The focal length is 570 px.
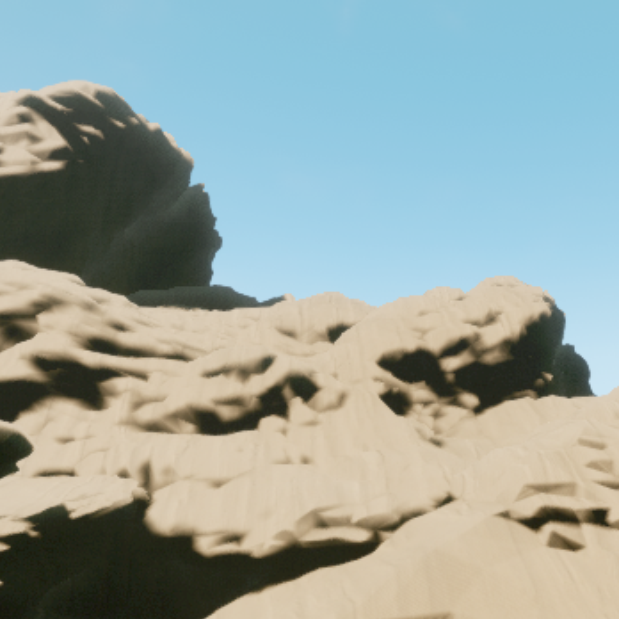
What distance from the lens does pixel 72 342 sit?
108ft

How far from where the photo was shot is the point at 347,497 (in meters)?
21.3

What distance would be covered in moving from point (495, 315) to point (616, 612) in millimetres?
23712

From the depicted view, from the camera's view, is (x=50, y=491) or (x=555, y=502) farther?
(x=50, y=491)

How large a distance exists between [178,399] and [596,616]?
21.7 metres

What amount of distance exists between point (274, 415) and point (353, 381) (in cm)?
475

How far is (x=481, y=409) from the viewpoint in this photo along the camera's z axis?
1275 inches

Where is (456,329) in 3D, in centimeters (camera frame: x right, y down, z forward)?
(928, 139, 3448)

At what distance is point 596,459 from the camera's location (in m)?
18.2

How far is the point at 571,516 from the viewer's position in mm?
17309

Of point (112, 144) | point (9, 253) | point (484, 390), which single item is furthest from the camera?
point (112, 144)

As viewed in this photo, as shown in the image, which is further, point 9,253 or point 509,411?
point 9,253

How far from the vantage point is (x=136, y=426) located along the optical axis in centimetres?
2998

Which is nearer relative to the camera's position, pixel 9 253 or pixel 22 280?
pixel 22 280

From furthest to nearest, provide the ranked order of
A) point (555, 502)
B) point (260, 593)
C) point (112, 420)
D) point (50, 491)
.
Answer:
point (112, 420)
point (50, 491)
point (260, 593)
point (555, 502)

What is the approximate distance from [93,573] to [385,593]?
43.6ft

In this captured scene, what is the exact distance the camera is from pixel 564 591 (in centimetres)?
1543

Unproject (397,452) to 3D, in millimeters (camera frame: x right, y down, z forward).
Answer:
(3930, 6322, 24225)

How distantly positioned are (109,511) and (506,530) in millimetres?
14358

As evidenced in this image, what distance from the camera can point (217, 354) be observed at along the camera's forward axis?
3314cm

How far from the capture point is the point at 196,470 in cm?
2511

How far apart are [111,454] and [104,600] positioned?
6.16m

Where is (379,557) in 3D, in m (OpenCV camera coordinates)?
(2.43, 8.41, 18.63)
